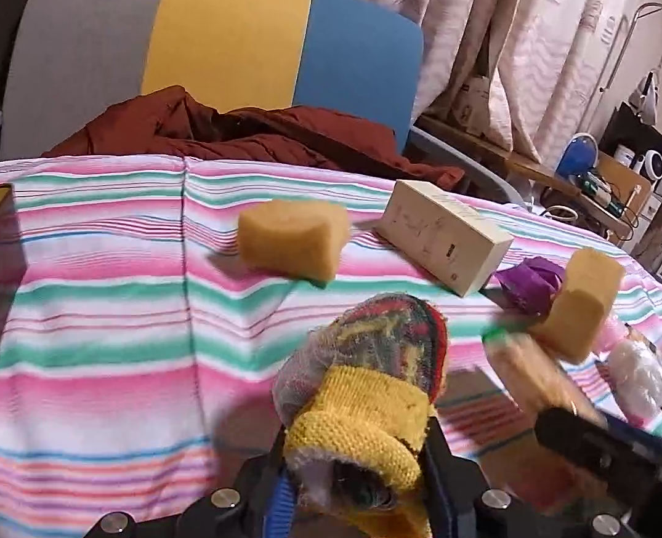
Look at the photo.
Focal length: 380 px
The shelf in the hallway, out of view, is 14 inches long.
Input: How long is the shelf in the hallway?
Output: 14 inches
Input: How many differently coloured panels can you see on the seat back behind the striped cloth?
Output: Three
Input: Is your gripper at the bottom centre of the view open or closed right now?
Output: Closed around something
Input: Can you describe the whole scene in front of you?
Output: I'm looking across a surface covered with a colourful striped cloth, with tan blocks, a cream box and a crumpled purple item on it. A rolled, knitted yellow and multicoloured bundle is in my gripper, and a second dark gripper is at the right. Behind are a seat back with a dark red garment in front of it, pale curtains and a cluttered desk.
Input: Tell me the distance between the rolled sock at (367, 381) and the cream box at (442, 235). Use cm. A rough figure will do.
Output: 21
